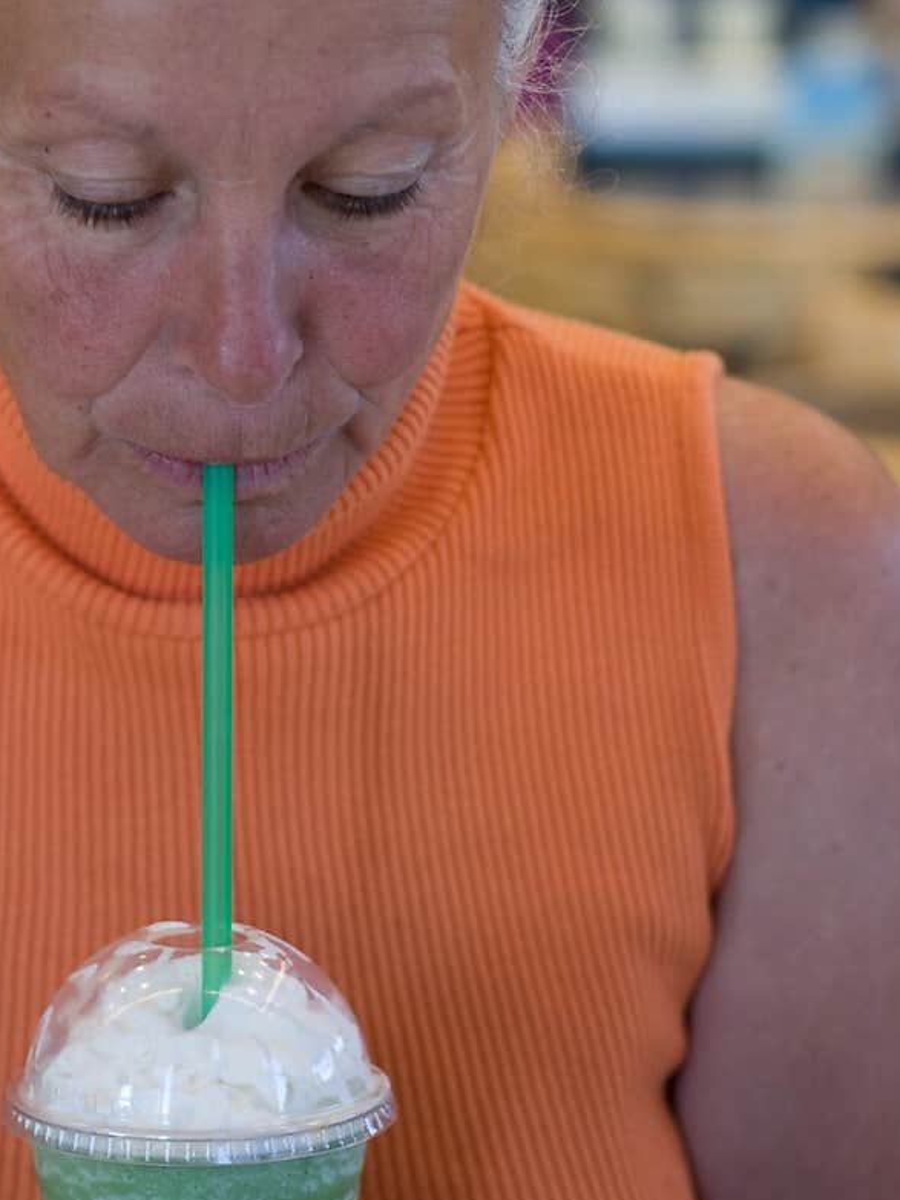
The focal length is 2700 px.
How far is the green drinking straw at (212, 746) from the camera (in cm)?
80.4
